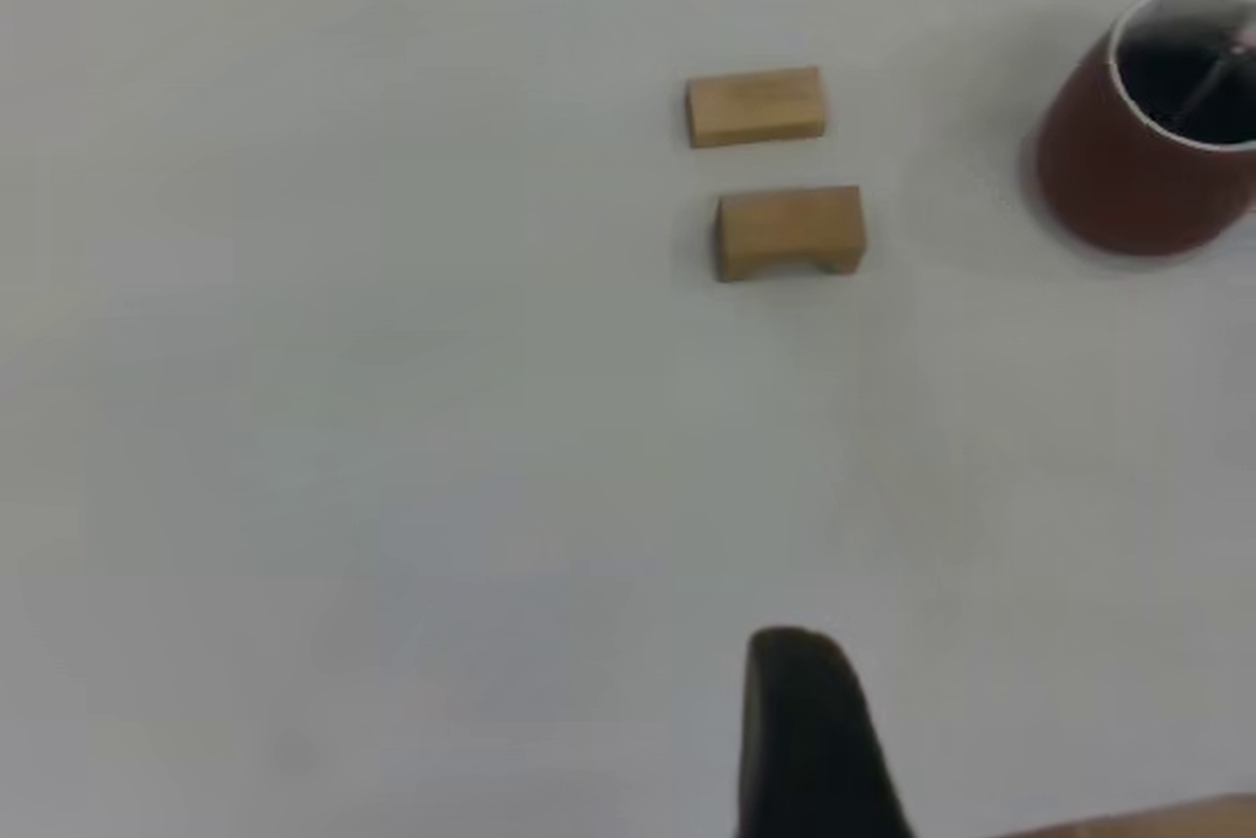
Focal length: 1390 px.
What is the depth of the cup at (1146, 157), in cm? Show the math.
True size ≈ 10.6 cm
Opposite edges: (1146, 1), (1146, 254)
Size in the image = 254 − 1 = 253 px
Distance from the camera = focal length × true size ÷ size in the image = 1390 × 10.6 ÷ 253 = 58.2 cm
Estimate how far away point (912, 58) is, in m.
0.667
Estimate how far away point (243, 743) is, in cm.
55.3
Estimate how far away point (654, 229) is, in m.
0.637
